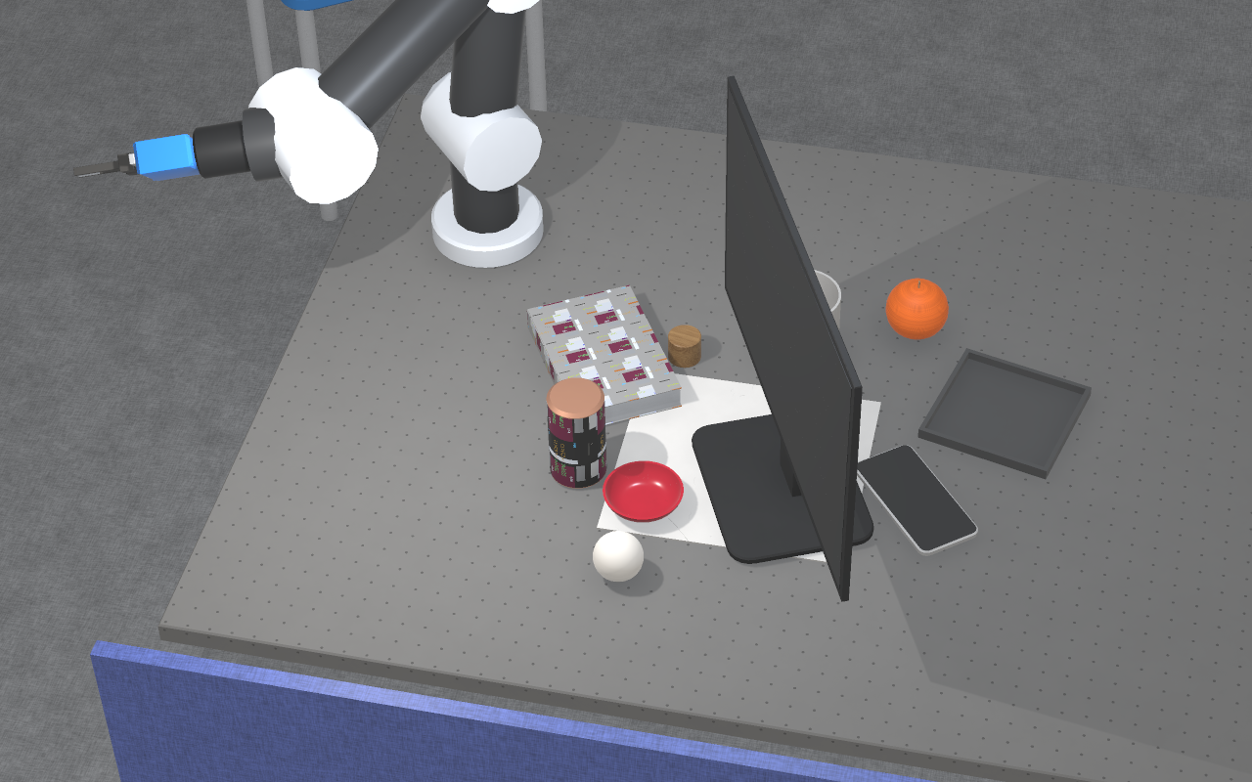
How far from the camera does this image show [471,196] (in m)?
3.288

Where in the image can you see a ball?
[618, 556]

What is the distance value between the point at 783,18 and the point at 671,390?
1852 mm

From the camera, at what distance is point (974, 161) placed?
452.3cm

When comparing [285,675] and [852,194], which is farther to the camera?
[852,194]

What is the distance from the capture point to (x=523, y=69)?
4.728m

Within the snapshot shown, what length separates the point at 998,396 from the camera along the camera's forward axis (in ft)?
10.324

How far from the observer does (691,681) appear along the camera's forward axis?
2845mm

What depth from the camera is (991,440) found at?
309.4cm

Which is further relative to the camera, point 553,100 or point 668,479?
point 553,100

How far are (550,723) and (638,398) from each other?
1.817 feet

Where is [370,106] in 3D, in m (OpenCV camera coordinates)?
(-0.287, -0.320, 2.968)

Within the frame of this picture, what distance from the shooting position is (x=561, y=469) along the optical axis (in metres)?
3.034

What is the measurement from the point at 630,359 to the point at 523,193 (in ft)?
1.108

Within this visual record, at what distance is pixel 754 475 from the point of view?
3.047 meters

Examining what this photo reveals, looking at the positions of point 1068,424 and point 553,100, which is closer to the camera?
point 1068,424

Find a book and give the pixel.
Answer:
(606, 351)

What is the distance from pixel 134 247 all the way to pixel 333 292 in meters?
1.190

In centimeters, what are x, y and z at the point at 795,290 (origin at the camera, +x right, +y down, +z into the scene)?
(17.8, -10.5, 277.6)
